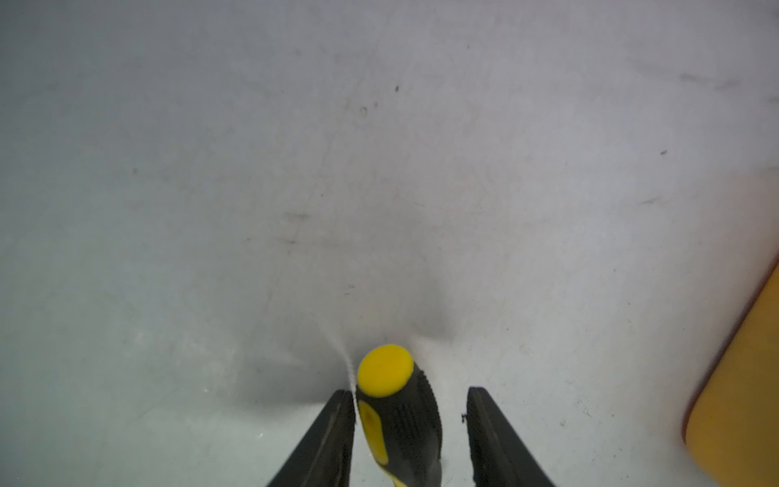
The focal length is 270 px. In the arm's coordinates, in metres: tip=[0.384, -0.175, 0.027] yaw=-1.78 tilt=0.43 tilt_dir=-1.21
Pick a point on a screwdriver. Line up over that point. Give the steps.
Screwdriver: pixel (396, 399)
Where the gripper would land: (399, 397)
Offset right in the image: about -0.006 m
Offset up in the image: about 0.012 m
Image right, in the arm's axes = (cos(yaw), sin(yaw)) = (cos(-1.78), sin(-1.78)) = (-0.208, -0.978)
Image up, in the arm's axes = (-sin(yaw), cos(yaw)) = (0.978, -0.208)
Move = offset right * image right + offset up * image up = -0.006 * (-0.208, -0.978) + 0.012 * (0.978, -0.208) = (0.013, 0.003) m
New position = tip + move = (0.384, -0.175) + (0.013, 0.003) = (0.397, -0.172) m
Length of the move = sqrt(0.013^2 + 0.003^2) = 0.013 m
Lined up to begin with (within 0.02 m)? 0.013 < 0.02, so yes
